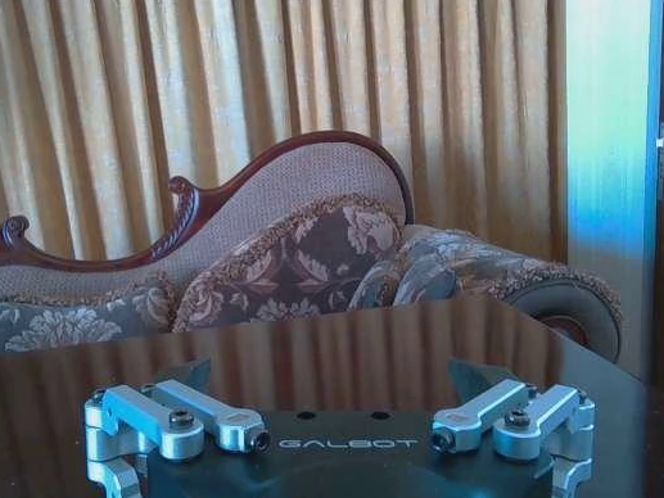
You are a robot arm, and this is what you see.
Estimate how far the spot at (635,206) lies from the spot at (207,86) in the physical scene.
1.71 m.
What is the depth value of the spot at (207,86)?
2.16 m.
Tell me the distance from the viewpoint to the spot at (234,30).
2.10 m.
